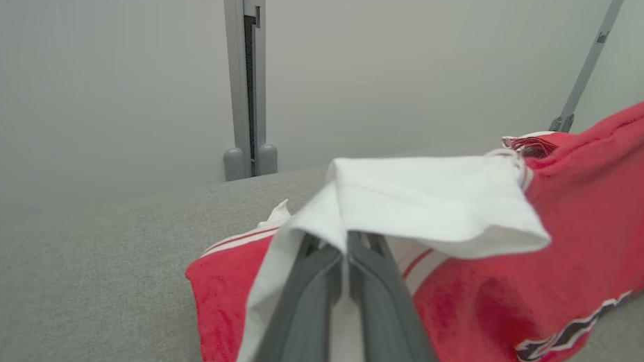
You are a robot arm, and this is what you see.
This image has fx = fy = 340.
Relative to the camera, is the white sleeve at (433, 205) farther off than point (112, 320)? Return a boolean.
False
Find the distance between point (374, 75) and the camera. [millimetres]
Maybe 744 mm.
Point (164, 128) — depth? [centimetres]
I'd estimate 63.9 cm.
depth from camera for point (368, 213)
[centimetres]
Somewhere near 8.7 cm.
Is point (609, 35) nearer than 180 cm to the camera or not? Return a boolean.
True
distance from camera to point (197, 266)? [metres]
I'd estimate 0.203 m.
